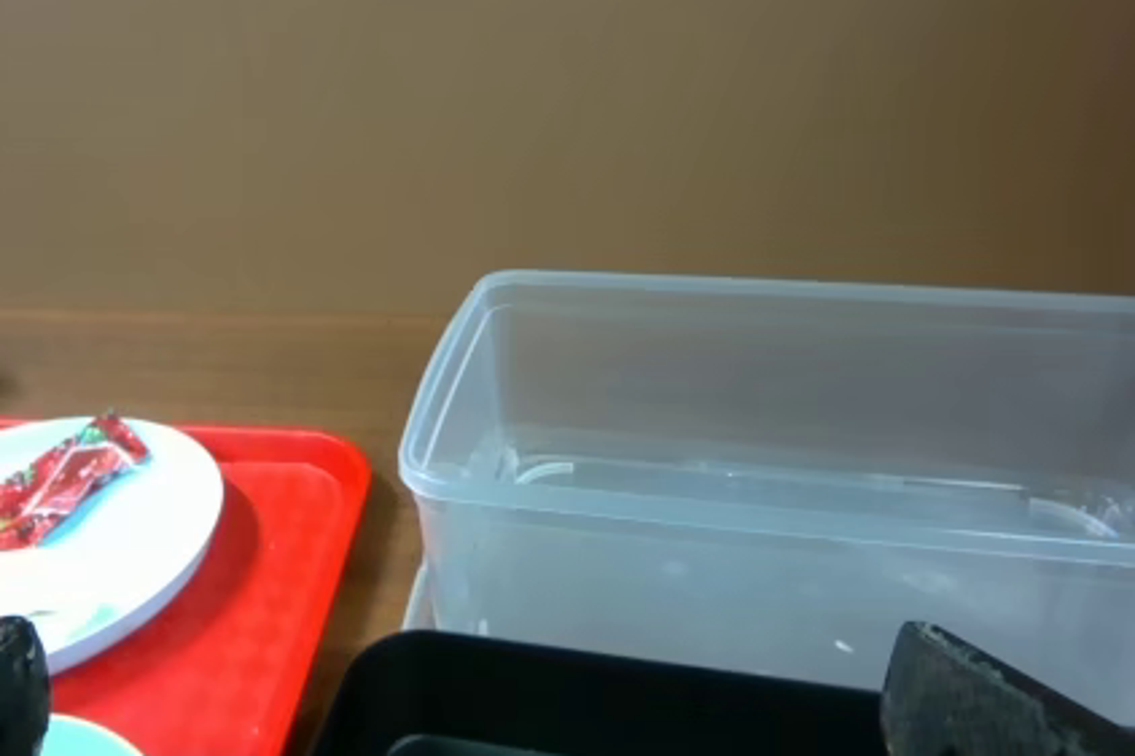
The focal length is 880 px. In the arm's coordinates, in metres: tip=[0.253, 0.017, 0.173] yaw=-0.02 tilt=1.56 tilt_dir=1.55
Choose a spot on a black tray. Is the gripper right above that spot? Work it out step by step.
Black tray: at (418, 695)
Where the gripper would land: below the picture
Gap right in the picture ≈ -0.020 m
Gap up in the picture ≈ 0.147 m
Picture right, in the arm's axes = (cos(yaw), sin(yaw)) = (cos(-0.02), sin(-0.02)) = (1.000, -0.020)
Picture up, in the arm's axes = (-sin(yaw), cos(yaw)) = (0.020, 1.000)
Move = gap right × picture right + gap up × picture up = -0.020 × (1.000, -0.020) + 0.147 × (0.020, 1.000) = (-0.017, 0.147) m
Goal = tip + move = (0.253, 0.017) + (-0.017, 0.147) = (0.236, 0.164) m
Length of the move = √((-0.017)² + 0.147²) = 0.148 m
Lined up (within 0.02 m)? 0.148 ≥ 0.02, so no
